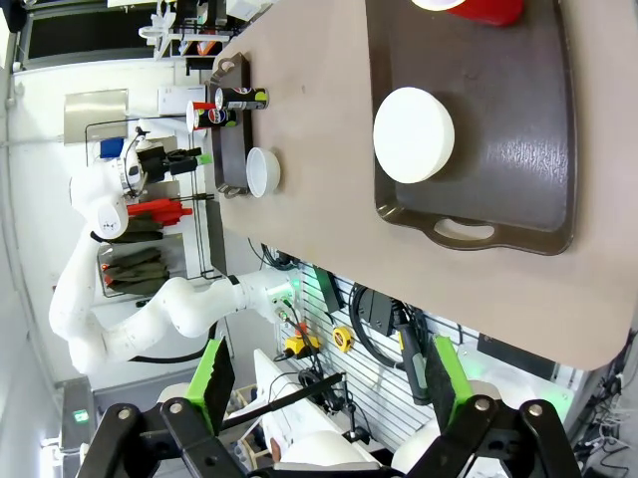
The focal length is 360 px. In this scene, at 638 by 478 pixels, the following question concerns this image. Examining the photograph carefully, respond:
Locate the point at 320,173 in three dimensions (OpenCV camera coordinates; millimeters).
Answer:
(1, -137, 664)

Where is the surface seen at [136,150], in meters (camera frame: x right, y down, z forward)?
(-0.396, -0.208, 0.691)

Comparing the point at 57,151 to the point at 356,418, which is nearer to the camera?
the point at 356,418

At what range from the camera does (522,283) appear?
362 millimetres

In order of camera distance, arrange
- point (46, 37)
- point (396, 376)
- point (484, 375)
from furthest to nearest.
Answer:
1. point (46, 37)
2. point (396, 376)
3. point (484, 375)

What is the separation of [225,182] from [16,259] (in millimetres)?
3801

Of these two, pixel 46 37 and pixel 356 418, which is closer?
pixel 356 418

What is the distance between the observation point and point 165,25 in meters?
2.34

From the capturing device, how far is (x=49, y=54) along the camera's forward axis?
2.83 m

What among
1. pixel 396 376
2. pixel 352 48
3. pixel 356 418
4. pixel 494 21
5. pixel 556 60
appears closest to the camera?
pixel 556 60

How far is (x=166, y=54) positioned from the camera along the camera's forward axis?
124.16 inches

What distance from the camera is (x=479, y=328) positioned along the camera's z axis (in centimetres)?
42.1

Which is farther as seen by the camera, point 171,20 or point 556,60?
point 171,20

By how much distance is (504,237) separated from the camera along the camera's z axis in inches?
14.08

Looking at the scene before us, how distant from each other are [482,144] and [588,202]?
139mm

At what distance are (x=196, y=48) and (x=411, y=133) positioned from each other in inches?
133.24

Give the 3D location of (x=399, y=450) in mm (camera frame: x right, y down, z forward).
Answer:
(112, 287, 446)

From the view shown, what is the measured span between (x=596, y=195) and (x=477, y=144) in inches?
5.97

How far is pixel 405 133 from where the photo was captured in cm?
39.9

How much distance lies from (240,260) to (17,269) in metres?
2.75

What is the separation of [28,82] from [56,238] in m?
1.89

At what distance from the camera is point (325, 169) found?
0.65 metres

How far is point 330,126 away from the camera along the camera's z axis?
61.1cm
